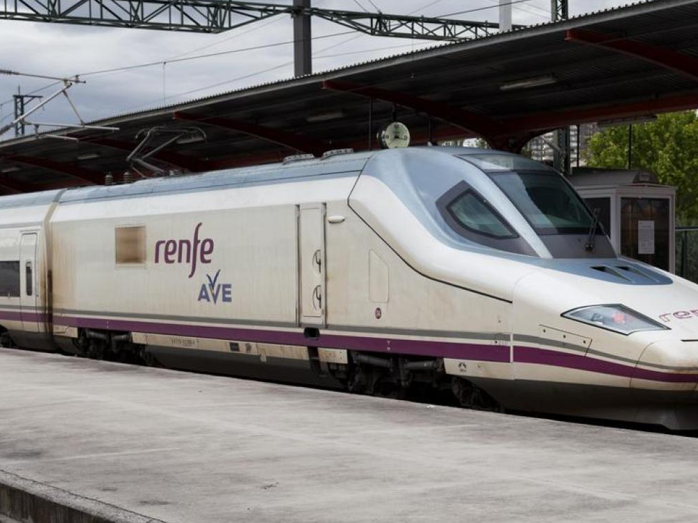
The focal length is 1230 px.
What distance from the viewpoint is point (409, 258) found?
12743 mm

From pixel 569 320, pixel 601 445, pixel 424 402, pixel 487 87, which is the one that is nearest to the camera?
pixel 601 445

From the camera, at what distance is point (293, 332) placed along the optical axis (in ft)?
48.7

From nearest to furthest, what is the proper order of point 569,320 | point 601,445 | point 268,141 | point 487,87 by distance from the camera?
1. point 601,445
2. point 569,320
3. point 487,87
4. point 268,141

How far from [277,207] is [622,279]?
17.1 ft

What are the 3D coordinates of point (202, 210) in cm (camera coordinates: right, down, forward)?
(-198, -69, 1688)

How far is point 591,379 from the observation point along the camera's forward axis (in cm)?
1077

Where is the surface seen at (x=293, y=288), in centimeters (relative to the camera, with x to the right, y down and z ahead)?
(-66, 33, 1483)

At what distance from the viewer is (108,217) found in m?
19.3

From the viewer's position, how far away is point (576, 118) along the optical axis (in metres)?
20.3

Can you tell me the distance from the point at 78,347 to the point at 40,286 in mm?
1377

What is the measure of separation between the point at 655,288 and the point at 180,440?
4.63 m

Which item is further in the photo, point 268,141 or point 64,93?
point 64,93

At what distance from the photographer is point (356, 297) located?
538 inches

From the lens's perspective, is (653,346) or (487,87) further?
(487,87)

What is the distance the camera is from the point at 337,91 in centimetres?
1917

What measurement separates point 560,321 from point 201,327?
274 inches

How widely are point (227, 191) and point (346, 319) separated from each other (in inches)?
137

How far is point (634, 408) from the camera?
10.8 m

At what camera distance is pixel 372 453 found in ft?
29.0

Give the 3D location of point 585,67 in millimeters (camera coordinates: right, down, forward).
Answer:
(3352, -2759, 17372)

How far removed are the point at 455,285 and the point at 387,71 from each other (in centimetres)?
663

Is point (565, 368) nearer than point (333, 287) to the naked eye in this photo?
Yes
